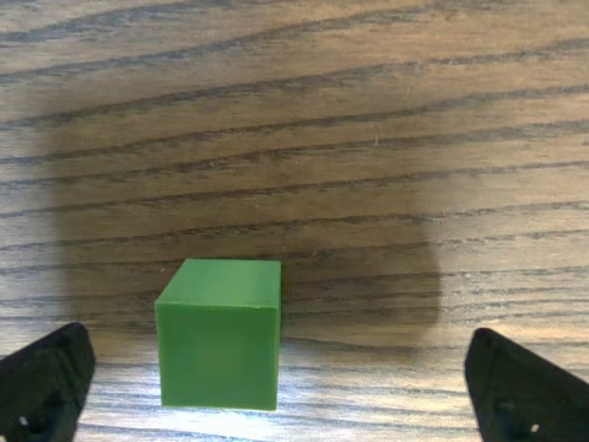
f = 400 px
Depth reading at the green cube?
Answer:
8.8cm.
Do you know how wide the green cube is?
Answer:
2.6cm.
